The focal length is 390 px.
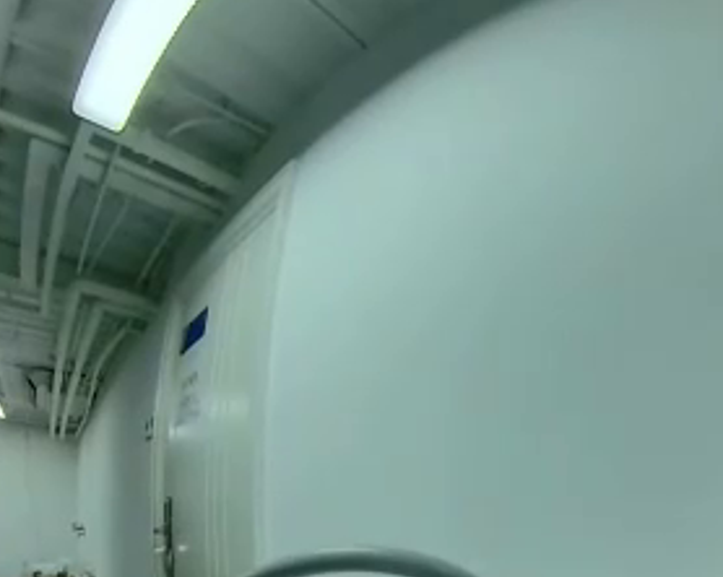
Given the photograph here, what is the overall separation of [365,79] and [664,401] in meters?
1.165

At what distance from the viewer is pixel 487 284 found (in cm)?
55.6

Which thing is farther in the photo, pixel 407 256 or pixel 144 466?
pixel 144 466

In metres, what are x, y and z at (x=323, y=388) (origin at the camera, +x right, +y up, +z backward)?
(-0.078, -0.189, -0.774)

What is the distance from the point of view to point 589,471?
344 millimetres

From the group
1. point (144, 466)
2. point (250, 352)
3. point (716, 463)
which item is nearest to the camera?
point (716, 463)

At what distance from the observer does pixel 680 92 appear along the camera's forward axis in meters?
0.437

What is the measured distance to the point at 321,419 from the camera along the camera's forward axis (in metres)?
0.748

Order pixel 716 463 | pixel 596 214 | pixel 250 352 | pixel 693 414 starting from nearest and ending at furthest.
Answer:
pixel 716 463 < pixel 693 414 < pixel 596 214 < pixel 250 352

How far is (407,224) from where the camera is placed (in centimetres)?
75.0

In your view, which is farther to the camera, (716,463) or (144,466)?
(144,466)

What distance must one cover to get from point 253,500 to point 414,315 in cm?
59.4

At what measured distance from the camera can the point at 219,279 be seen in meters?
1.487

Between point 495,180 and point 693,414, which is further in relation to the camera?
point 495,180

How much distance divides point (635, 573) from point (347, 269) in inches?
28.91

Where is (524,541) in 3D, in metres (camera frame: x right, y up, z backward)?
(0.177, -0.294, -0.367)

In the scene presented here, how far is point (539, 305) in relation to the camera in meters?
0.477

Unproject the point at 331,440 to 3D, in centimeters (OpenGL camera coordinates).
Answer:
(-6.5, -27.1, -70.5)

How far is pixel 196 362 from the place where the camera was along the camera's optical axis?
4.738 feet

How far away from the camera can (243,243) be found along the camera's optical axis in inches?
55.51

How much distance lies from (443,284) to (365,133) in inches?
22.18

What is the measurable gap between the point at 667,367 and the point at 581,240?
206 millimetres

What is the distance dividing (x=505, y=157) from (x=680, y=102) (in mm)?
275
